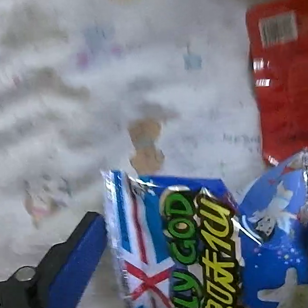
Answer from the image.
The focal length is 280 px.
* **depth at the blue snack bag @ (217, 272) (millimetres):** 91
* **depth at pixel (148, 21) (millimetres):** 138
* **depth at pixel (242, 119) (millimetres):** 142
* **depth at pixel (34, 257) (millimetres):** 133
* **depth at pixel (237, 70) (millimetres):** 144
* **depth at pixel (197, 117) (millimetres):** 141
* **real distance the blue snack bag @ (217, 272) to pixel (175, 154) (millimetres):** 65
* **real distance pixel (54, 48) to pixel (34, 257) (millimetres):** 110
